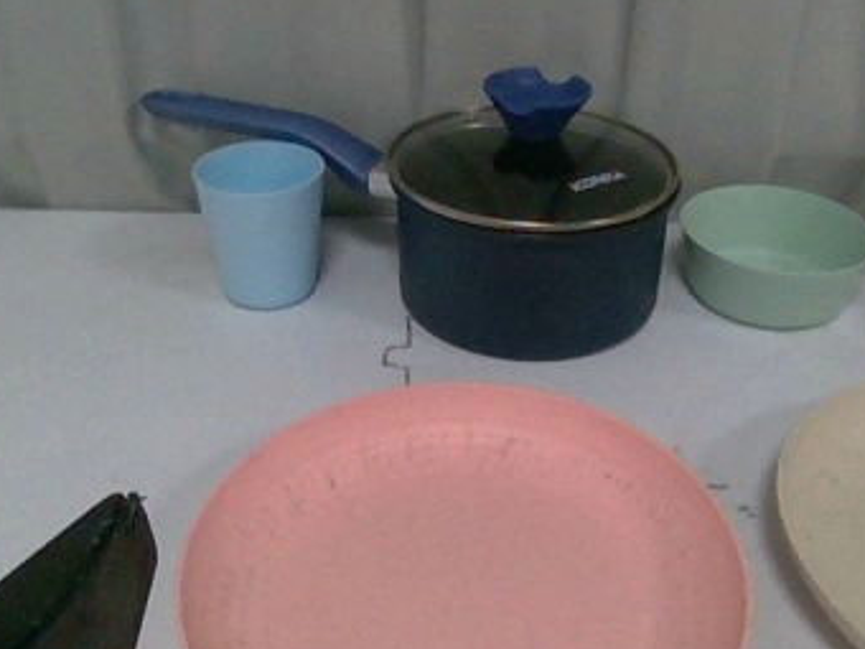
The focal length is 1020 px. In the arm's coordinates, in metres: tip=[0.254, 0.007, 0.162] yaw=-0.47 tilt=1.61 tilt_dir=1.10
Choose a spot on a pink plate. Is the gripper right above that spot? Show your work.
Pink plate: at (466, 589)
Going straight down, the gripper lands: below the picture
Offset right in the picture ≈ 0.007 m
Offset up in the picture ≈ 0.242 m
Picture right, in the arm's axes = (cos(yaw), sin(yaw)) = (cos(-0.47), sin(-0.47)) = (0.892, -0.453)
Picture up, in the arm's axes = (-sin(yaw), cos(yaw)) = (0.453, 0.892)
Move = offset right * picture right + offset up * picture up = 0.007 * (0.892, -0.453) + 0.242 * (0.453, 0.892) = (0.116, 0.213) m
New position = tip + move = (0.254, 0.007) + (0.116, 0.213) = (0.370, 0.220) m
Distance to move = sqrt(0.116^2 + 0.213^2) = 0.243 m
Lined up (within 0.02 m)? 0.243 >= 0.02, so no
